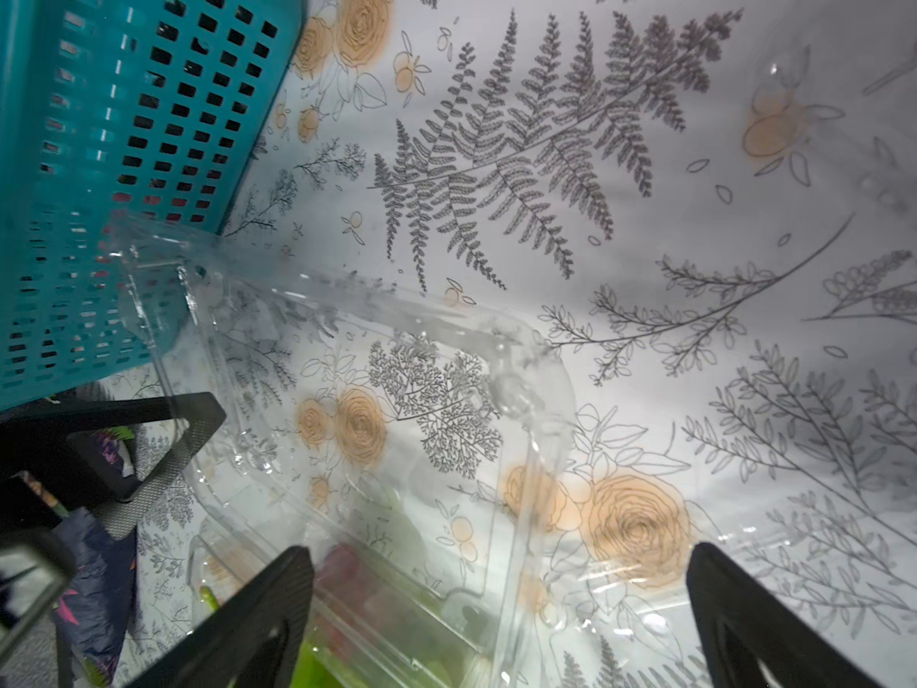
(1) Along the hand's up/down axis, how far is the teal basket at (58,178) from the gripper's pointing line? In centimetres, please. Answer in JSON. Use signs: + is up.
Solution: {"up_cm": 7.3}
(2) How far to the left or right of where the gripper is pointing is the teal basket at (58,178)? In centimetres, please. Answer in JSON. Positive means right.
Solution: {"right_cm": -20.7}
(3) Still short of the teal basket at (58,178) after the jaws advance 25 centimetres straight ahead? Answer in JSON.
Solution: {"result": false}
